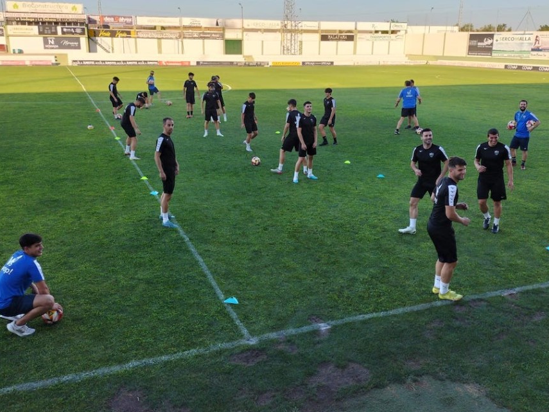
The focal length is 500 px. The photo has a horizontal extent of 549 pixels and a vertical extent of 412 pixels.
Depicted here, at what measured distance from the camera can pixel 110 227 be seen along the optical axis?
966 cm

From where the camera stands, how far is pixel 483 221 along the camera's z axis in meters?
9.95

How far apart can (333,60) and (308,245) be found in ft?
204

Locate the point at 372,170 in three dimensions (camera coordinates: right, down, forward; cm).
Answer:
(282, -102, 1422)

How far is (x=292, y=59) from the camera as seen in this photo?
65.9 meters

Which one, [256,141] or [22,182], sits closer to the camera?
[22,182]

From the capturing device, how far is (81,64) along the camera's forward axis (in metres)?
58.9

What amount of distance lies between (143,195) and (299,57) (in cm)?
5868

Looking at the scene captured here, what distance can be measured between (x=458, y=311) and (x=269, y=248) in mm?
3370

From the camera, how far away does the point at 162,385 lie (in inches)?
205

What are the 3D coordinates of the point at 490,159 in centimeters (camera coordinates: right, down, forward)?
(409, -89, 934)

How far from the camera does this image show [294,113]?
12814 millimetres

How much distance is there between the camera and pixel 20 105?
2647cm

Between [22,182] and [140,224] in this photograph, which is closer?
[140,224]

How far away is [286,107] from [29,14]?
71002 millimetres

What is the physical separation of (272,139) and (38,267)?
13.4 metres

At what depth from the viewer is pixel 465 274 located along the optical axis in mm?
7807

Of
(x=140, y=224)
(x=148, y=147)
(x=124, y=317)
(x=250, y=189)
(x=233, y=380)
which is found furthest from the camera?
(x=148, y=147)

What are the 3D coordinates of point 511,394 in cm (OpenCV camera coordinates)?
(243, 194, 506)

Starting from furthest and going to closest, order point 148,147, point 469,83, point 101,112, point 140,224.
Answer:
1. point 469,83
2. point 101,112
3. point 148,147
4. point 140,224

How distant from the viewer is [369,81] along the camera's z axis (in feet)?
141

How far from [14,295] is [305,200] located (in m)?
6.80

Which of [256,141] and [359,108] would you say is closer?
[256,141]
